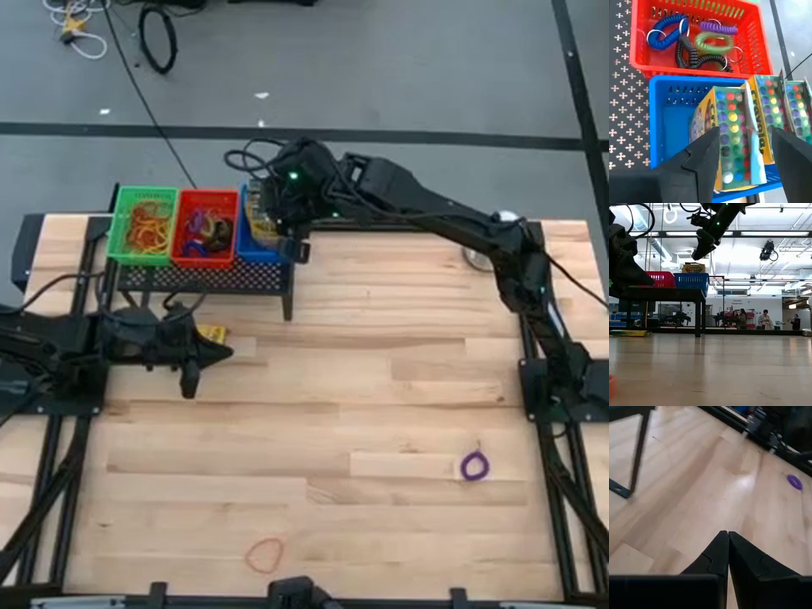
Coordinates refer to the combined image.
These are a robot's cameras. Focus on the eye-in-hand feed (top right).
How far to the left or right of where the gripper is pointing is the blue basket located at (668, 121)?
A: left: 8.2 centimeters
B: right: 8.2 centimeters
A: left: 8.2 centimeters

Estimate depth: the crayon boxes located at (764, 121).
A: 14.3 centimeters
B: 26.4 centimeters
A: 14.3 centimeters

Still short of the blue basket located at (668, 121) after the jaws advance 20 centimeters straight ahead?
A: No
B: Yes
A: No

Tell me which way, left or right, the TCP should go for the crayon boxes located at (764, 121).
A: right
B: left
A: right

